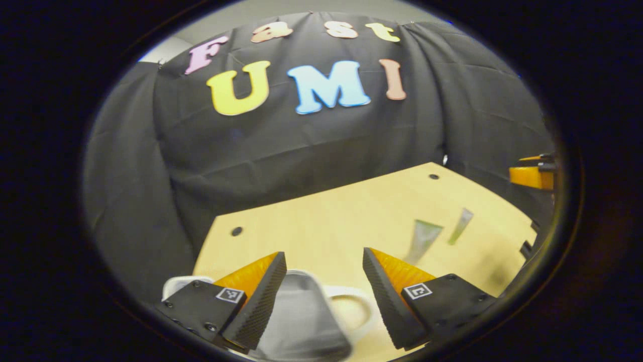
Can you see whether the point at 302,251 or the point at 274,129 is farther from the camera?
[1] the point at 302,251
[2] the point at 274,129
=> 2
what's the real distance the point at 266,116 to the point at 302,251
[1] 73.1 centimeters
[2] 23.0 centimeters
[3] 41.0 centimeters
[4] 130.3 centimeters
=> 1
I'm trying to figure out if the point at 392,259 or the point at 362,167 is closer to the camera. Which?
[1] the point at 392,259
[2] the point at 362,167
=> 1
How much distance separates the camera from the point at 266,116?
[1] 73.7 centimeters
[2] 26.3 centimeters
[3] 44.1 centimeters
=> 1
From where this photo was taken, how far away is the point at 341,303?
[1] 48.5 centimeters
[2] 27.5 centimeters
=> 2
how far away is the point at 352,118 from the camera in this shot
[1] 80.6 centimeters
[2] 139.7 centimeters
=> 1
